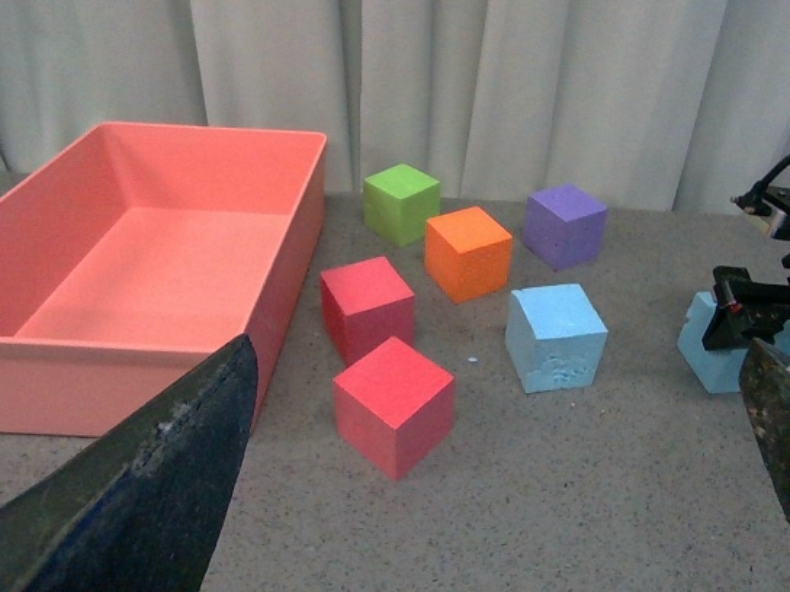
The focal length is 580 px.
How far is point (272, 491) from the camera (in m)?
0.378
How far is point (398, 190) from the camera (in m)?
0.604
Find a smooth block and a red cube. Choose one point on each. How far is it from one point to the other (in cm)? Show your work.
Smooth block: at (394, 396), depth ≈ 37.6 cm
Red cube: at (369, 302), depth ≈ 45.4 cm
Offset across the image ≈ 6.0 cm
Depth offset = 45.4 - 37.6 = 7.8 cm
Distance = sqrt(offset across the image^2 + depth offset^2) = sqrt(6.0^2 + 7.8^2) = 9.8 cm
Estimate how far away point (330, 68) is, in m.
0.637
